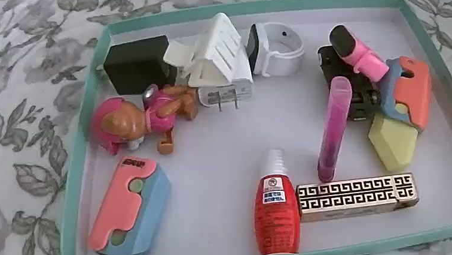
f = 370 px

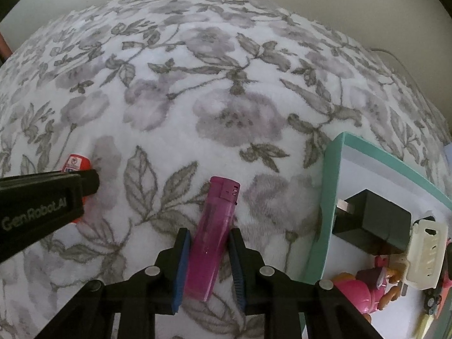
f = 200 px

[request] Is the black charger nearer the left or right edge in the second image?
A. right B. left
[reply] A.
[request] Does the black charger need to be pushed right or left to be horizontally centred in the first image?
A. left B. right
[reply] B.
